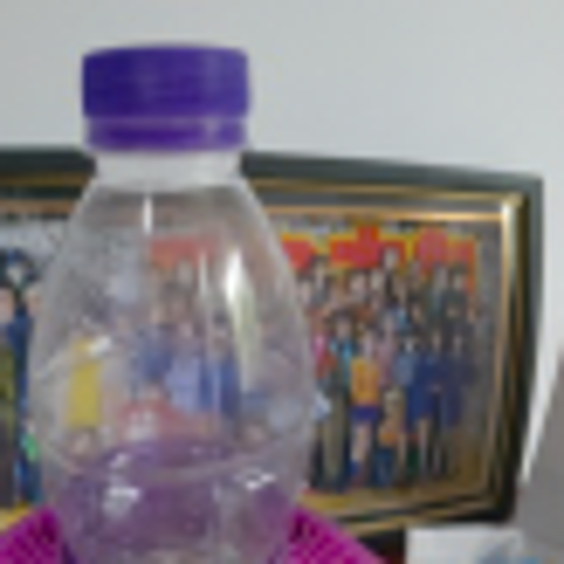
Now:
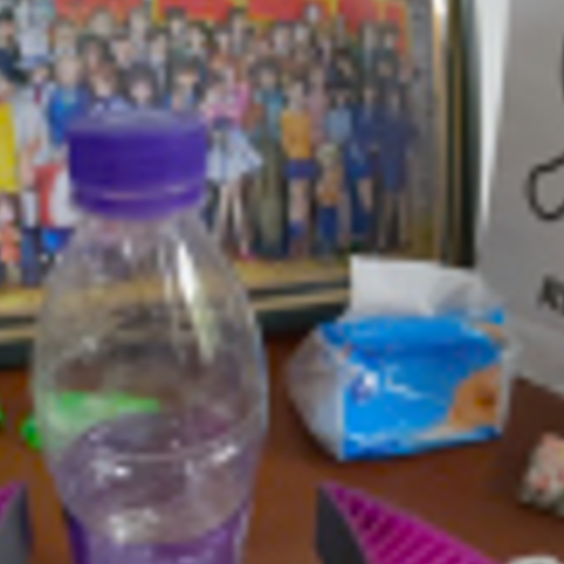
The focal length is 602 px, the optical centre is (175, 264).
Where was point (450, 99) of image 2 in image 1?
[510, 337]
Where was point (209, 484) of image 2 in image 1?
moved
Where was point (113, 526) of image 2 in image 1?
moved
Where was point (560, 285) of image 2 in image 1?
out of view
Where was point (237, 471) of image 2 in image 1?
moved
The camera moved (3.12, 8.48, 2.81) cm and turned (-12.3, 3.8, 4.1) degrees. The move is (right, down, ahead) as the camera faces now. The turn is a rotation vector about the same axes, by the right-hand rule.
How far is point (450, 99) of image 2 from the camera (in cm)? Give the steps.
Same point in image 1: (510, 337)
Lens distortion: too large to triangulate
Estimated depth ≈ 48.4 cm
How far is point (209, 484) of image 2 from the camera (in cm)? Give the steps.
Same point in image 1: it moved, so can't triangulate
Estimated depth ≈ 14.7 cm
